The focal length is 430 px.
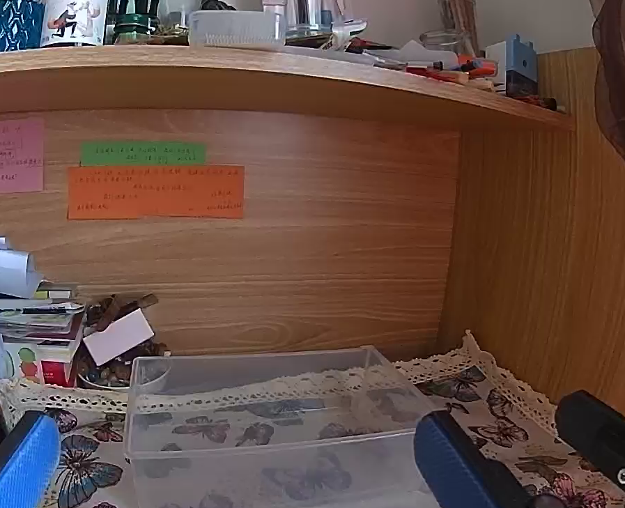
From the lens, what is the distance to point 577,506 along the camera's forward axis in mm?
287

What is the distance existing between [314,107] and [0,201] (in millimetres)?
372

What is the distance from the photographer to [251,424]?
418mm

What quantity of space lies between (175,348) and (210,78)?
0.341m

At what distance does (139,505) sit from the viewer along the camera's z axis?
0.847 ft

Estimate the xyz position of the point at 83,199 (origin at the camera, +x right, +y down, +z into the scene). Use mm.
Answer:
(-256, -67, 434)

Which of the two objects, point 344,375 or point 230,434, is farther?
point 344,375

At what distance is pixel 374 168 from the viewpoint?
0.560 meters

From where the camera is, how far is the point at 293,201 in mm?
529

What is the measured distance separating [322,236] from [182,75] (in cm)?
30.7

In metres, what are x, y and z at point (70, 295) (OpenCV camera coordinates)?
(-0.256, 0.041, 0.402)

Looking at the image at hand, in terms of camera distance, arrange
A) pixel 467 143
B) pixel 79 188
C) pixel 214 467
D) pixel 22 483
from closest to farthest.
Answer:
pixel 22 483 < pixel 214 467 < pixel 79 188 < pixel 467 143

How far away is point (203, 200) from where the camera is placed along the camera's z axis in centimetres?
48.7

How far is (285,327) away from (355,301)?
105 mm

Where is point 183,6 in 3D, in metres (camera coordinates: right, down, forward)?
(-0.108, -0.234, 0.338)

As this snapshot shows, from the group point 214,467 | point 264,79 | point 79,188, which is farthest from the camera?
point 79,188

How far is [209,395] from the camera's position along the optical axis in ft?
1.420

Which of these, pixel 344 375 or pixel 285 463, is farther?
pixel 344 375

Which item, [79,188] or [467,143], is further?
[467,143]

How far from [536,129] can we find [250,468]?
1.519ft

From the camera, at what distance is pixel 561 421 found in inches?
4.82

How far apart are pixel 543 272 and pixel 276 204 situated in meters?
0.337

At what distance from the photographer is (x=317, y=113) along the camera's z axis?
0.506 meters
